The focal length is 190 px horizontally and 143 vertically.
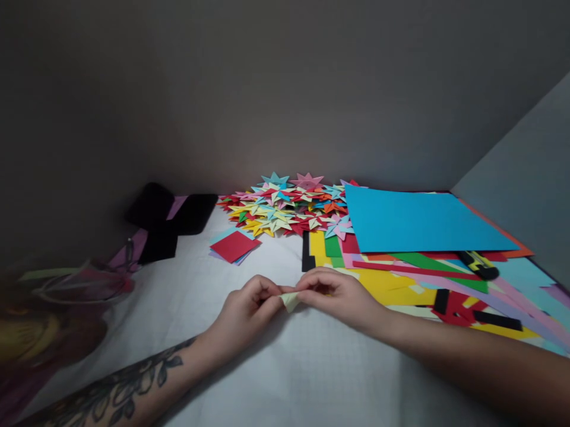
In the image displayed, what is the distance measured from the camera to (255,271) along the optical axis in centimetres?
34.0

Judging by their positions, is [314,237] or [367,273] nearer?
[367,273]

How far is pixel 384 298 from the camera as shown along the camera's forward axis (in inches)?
11.16

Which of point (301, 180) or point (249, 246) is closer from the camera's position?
point (249, 246)

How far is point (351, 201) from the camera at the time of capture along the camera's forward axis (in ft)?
1.340

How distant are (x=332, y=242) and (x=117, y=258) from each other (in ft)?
1.393

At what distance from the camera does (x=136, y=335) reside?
272 mm

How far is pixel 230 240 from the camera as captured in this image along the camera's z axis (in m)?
0.394

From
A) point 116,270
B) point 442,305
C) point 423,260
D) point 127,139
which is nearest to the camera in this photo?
point 442,305

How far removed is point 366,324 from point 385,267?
138 millimetres

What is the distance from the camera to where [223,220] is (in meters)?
0.449

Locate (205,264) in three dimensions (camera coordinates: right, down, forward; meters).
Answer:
(-0.148, 0.128, 0.357)

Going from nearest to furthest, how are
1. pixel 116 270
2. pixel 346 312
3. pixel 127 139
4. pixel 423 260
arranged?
pixel 346 312, pixel 423 260, pixel 116 270, pixel 127 139

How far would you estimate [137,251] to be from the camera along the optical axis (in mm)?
393

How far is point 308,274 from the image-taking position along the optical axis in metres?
0.261

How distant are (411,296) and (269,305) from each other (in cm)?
22.4

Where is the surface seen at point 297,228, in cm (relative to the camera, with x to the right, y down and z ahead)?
(2.7, 4.3, 40.2)

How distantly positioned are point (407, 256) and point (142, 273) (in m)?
0.483

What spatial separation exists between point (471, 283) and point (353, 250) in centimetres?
19.6

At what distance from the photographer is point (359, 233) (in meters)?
0.356

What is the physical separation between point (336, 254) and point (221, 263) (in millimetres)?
217

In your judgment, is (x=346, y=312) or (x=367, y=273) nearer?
(x=346, y=312)

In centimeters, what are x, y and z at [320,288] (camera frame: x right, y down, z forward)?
(5.5, 15.7, 28.9)
